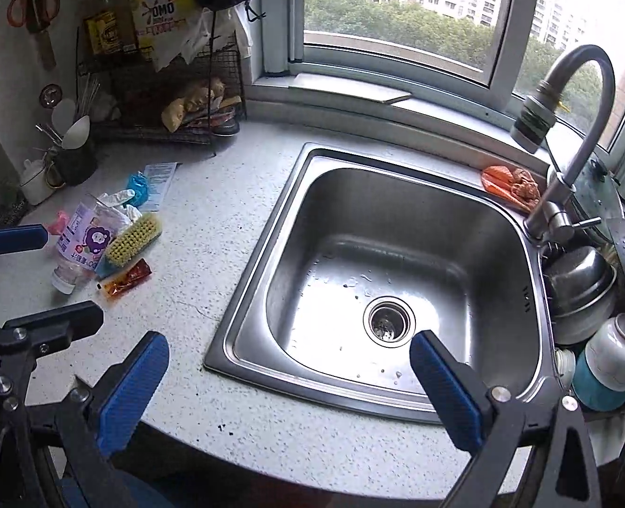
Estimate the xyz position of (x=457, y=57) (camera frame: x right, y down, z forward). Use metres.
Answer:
(0.319, -0.411, 0.443)

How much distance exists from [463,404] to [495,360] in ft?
1.41

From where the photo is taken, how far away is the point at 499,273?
44.7 cm

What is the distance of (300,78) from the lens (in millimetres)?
493

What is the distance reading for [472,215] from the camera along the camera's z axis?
465 millimetres

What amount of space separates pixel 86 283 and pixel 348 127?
0.51 metres

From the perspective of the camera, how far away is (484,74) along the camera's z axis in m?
0.45

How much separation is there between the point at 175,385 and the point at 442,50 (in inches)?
28.28

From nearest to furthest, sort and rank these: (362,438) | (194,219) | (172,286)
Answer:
(362,438), (172,286), (194,219)

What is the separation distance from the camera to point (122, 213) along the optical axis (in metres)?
0.32

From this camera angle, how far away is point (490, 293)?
0.47 meters

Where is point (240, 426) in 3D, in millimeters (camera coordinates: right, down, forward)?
(-62, 156, 218)

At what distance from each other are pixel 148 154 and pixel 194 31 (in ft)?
0.82

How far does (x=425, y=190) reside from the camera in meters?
0.47

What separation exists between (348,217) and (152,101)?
46.8 cm

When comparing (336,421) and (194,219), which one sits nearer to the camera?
(336,421)

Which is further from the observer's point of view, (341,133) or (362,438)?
(341,133)

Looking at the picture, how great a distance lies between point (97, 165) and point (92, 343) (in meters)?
0.39

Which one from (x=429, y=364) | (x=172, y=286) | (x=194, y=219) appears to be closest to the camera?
(x=429, y=364)

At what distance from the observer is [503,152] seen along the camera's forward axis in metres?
0.46

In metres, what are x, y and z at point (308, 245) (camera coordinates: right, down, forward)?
(-0.007, -0.016, 0.512)

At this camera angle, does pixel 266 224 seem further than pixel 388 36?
No

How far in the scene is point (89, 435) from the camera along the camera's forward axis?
0.145 feet
